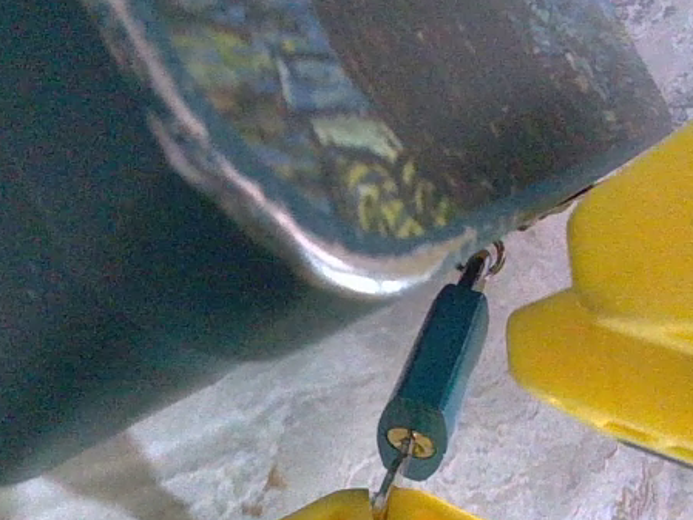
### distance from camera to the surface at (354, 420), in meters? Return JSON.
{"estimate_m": 0.136}

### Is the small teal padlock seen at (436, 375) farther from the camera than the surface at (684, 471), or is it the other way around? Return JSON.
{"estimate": "surface at (684, 471)"}

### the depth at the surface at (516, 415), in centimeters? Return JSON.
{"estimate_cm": 18.4}

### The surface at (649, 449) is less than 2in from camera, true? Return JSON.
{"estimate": false}

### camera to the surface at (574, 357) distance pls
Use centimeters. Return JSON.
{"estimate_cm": 11.7}

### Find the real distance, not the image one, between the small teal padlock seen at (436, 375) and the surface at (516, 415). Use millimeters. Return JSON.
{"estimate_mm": 100}

